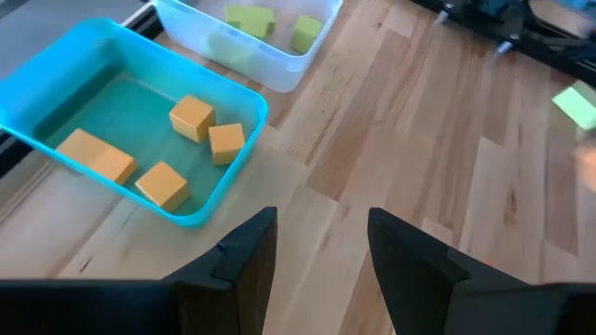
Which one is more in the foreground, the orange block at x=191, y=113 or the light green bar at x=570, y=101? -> The orange block
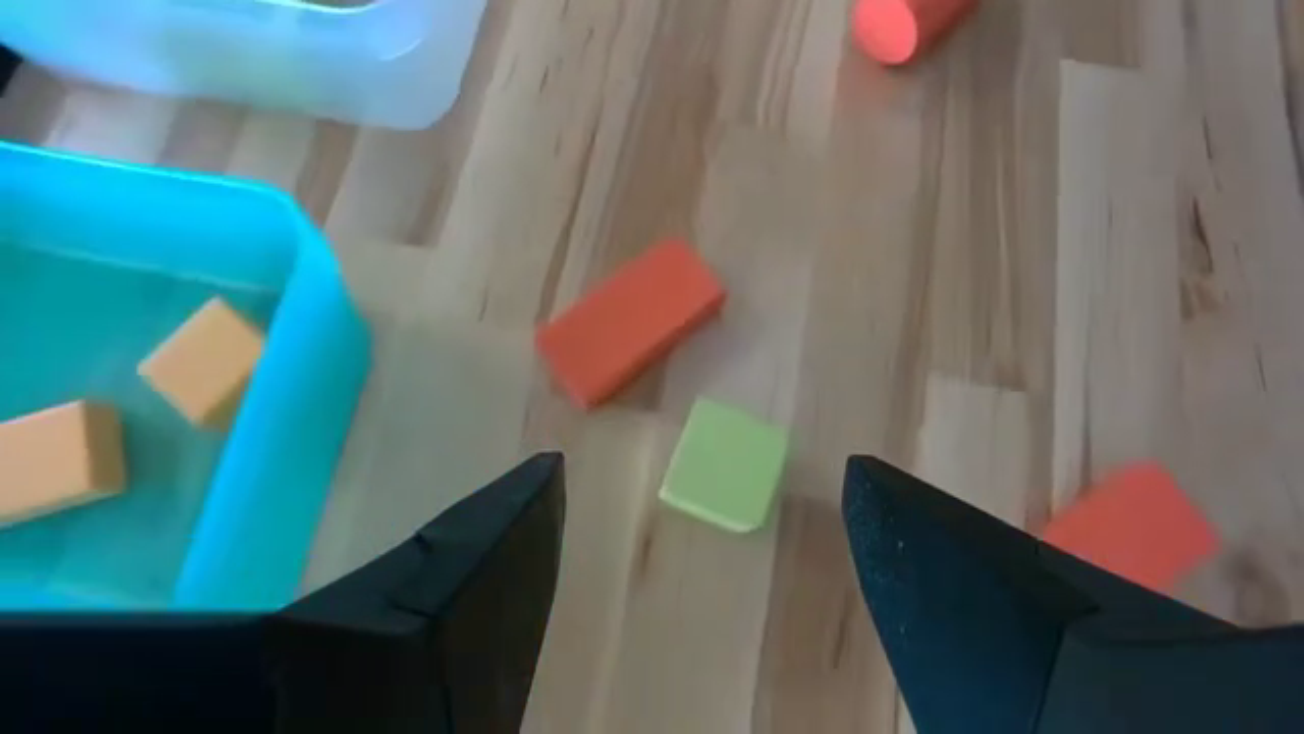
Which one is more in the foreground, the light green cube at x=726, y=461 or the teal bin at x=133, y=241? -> The light green cube
